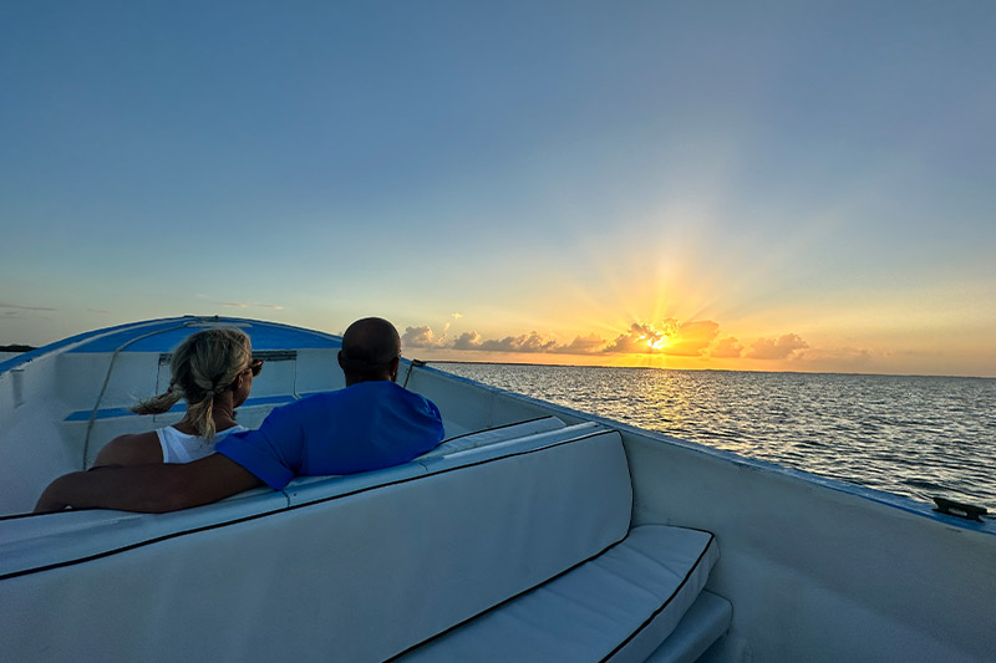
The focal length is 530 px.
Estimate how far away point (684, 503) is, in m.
1.829
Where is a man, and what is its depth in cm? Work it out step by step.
Location: (281, 440)
Opposite edges: (35, 511), (420, 396)
Apparent size = √((420 − 35)² + (511 − 396)²) = 402 px
Real size ≈ 91.1 cm
Distance from the camera = focal length × real size / apparent size = 530 × 91.1 / 402 = 120.1 cm
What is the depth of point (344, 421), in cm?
123.2
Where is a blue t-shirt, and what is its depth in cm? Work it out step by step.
Location: (338, 433)
Opposite edges: (216, 450), (437, 416)
Apparent size = √((437 − 216)² + (450 − 416)²) = 224 px
Real size ≈ 52.0 cm
Distance from the camera = focal length × real size / apparent size = 530 × 52.0 / 224 = 123.0 cm
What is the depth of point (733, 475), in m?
1.715
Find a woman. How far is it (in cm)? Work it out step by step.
Location: (204, 394)
Opposite edges: (95, 467), (248, 337)
Apparent size = √((248 − 95)² + (467 − 337)²) = 201 px
Real size ≈ 48.4 cm
Distance from the camera = focal length × real size / apparent size = 530 × 48.4 / 201 = 127.6 cm
